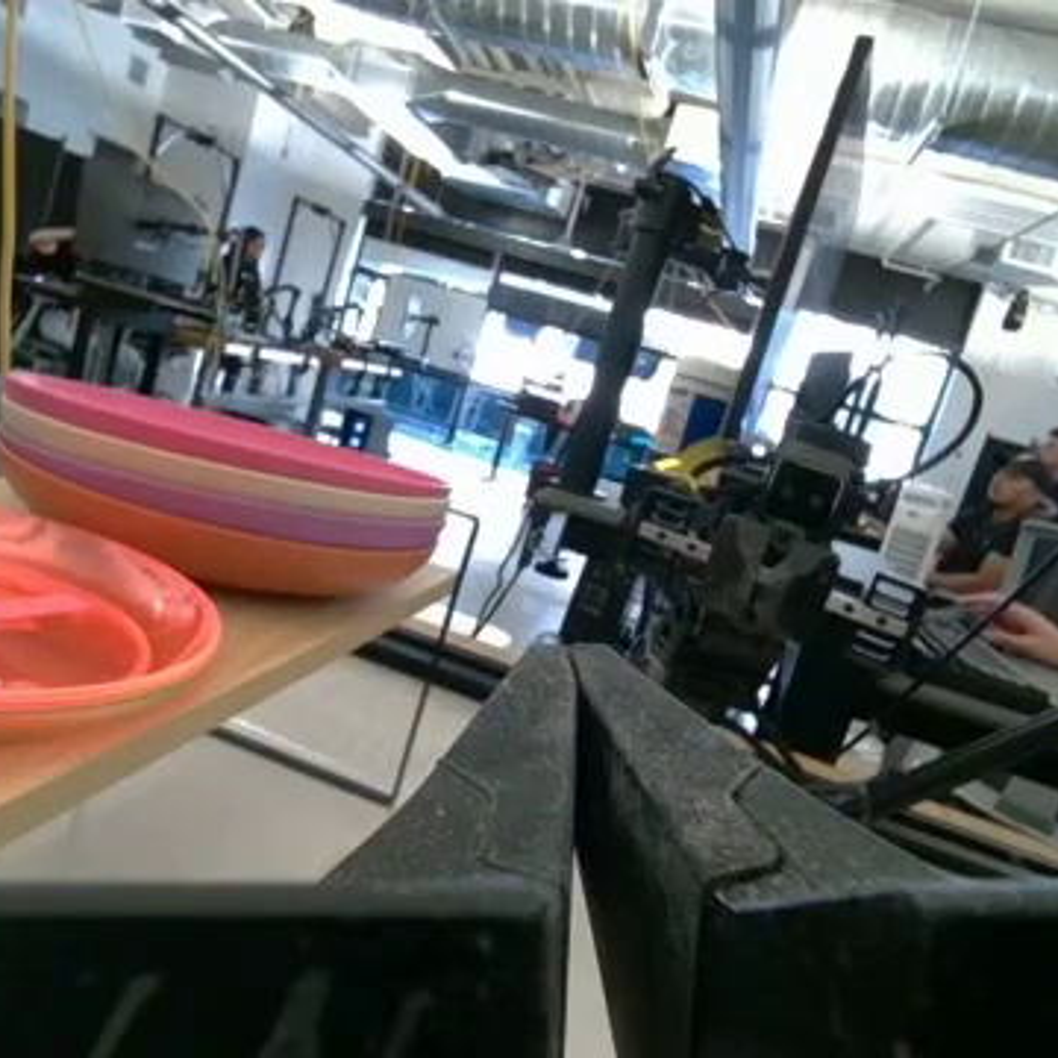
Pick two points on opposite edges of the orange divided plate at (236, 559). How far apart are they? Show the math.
True size ≈ 14.4 cm
Edge pixels: (20, 495), (388, 582)
Apparent size = sqrt((388 - 20)^2 + (582 - 495)^2) = 378 px
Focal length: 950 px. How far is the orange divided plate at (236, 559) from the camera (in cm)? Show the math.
Depth = focal length * true size / apparent size = 950 * 14.4 / 378 = 36.2 cm
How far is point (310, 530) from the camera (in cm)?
35.3
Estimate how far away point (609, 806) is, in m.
0.08
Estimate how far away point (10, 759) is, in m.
0.21
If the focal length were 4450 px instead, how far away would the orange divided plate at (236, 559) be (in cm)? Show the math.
Depth = focal length * true size / apparent size = 4450 * 14.4 / 378 = 169.5 cm
